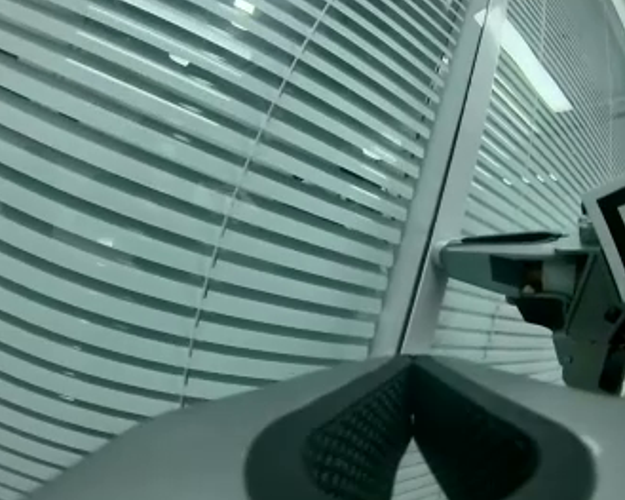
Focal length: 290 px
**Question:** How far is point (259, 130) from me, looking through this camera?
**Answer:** about 21.1 cm

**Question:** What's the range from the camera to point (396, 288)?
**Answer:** about 25.3 cm

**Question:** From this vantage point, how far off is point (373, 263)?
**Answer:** about 25.2 cm

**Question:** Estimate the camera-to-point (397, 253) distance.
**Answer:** about 25.7 cm

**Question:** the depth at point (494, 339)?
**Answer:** about 31.5 cm

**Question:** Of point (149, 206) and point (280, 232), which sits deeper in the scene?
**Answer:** point (280, 232)

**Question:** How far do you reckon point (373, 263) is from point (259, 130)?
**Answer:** about 14.4 cm

